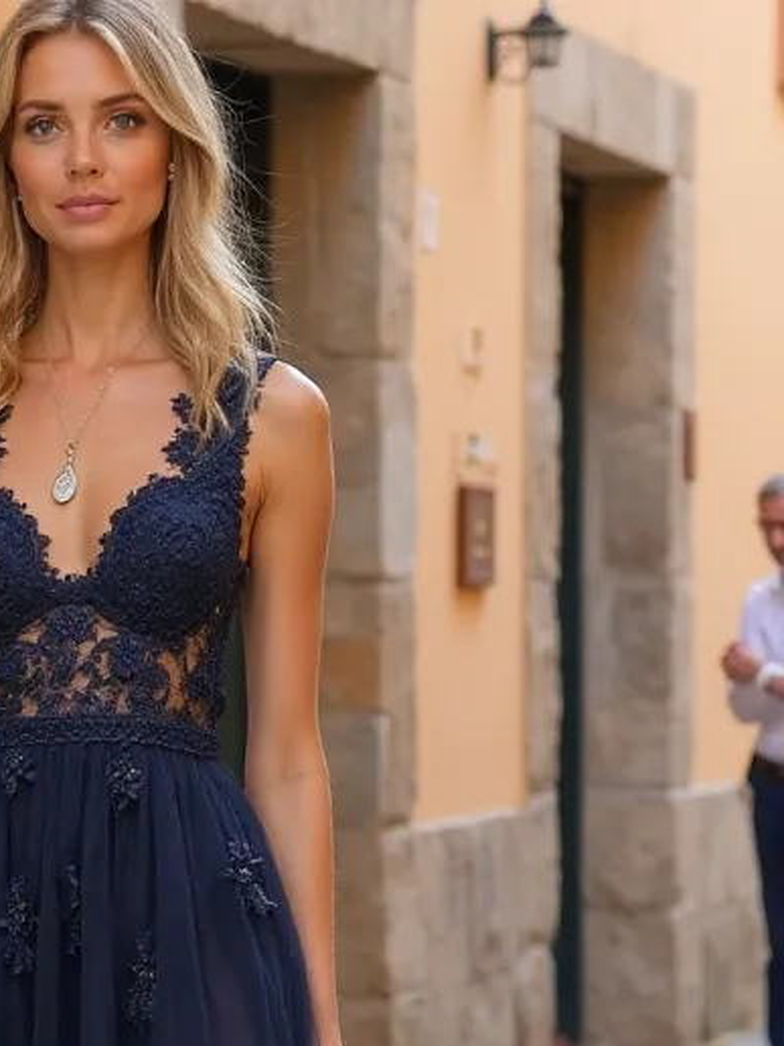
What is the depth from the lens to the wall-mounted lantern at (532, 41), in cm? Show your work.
Edges: (546, 0), (488, 80)
Real span parallel to the image plane: about 28.4 cm
Apparent span = sqrt((546 - 488)^2 + (80 - 0)^2) = 99 px
Focal length: about 3770 px
Depth = focal length * real span / apparent span = 3770 * 28.4 / 99 = 1081.5 cm
